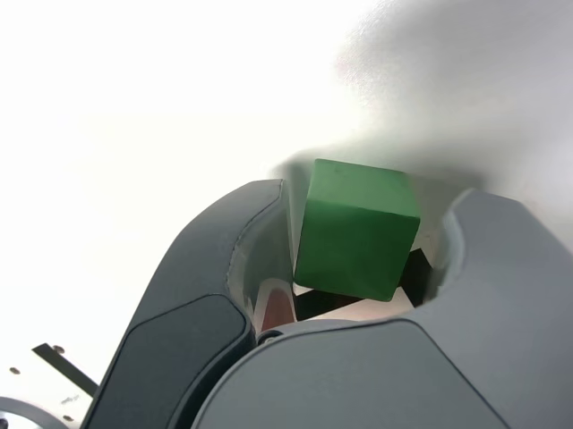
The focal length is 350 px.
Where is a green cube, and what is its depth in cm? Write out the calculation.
Position in the image: (356, 227)
Edge pixels: (303, 222), (414, 240)
Size in pixels = √((414 − 303)² + (240 − 222)²) = 112 px
Physical size ≈ 3.8 cm
Distance from the camera = focal length × physical size ÷ size in pixels = 350 × 3.8 ÷ 112 = 11.9 cm
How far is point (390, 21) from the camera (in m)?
0.125
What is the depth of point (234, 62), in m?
0.141
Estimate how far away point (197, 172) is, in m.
0.168
